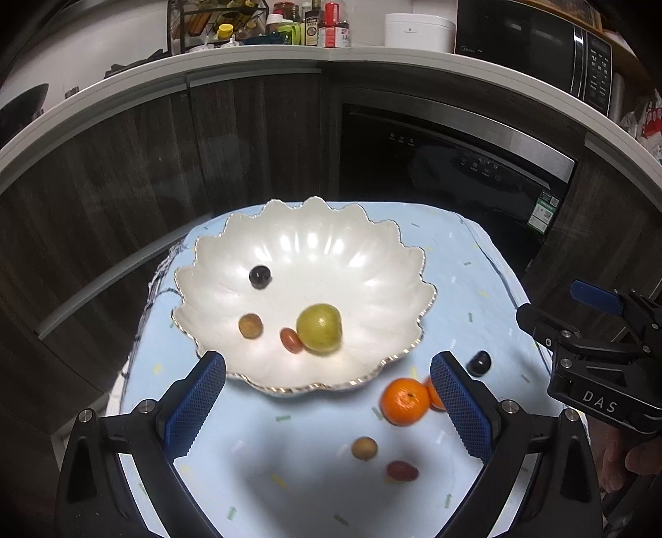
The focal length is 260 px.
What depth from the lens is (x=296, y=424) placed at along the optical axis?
21.1 cm

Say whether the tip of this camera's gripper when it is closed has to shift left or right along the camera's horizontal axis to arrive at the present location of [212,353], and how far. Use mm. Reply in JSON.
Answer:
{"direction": "left", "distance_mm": 49}

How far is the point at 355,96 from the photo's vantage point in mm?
527

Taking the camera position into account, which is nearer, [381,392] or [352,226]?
[381,392]

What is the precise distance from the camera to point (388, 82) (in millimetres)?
444

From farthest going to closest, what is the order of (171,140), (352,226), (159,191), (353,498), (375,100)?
(375,100), (159,191), (171,140), (352,226), (353,498)

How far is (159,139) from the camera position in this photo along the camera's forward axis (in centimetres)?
36.3

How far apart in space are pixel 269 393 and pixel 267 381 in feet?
0.123

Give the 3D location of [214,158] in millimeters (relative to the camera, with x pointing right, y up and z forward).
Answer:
(-250, 274, 480)

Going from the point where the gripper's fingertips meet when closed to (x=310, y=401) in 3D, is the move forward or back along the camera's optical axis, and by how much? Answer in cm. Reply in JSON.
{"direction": "forward", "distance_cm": 9.7}

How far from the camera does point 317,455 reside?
18.9cm

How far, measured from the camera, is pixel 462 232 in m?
0.412

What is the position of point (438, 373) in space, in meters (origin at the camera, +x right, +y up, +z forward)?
(0.050, -0.041, 0.099)

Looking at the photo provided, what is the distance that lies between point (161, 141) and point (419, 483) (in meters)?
0.650

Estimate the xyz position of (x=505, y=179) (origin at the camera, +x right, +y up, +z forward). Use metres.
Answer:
(0.359, 0.205, 0.386)

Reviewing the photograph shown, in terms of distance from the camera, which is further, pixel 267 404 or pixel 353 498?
pixel 267 404

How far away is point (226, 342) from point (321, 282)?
0.477 ft

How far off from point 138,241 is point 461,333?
62.8cm

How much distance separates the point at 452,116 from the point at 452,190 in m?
0.174

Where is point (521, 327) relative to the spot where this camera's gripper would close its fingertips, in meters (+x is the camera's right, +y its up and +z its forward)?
(0.131, 0.004, 0.000)

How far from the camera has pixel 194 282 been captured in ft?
0.879

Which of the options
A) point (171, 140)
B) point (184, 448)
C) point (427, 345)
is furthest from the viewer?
point (171, 140)

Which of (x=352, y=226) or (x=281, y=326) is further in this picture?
(x=352, y=226)

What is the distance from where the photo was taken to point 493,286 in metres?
0.330

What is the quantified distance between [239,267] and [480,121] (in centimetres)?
51.2

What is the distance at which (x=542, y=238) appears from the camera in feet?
1.229

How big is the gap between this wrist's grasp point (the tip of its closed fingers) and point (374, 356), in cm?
12.7
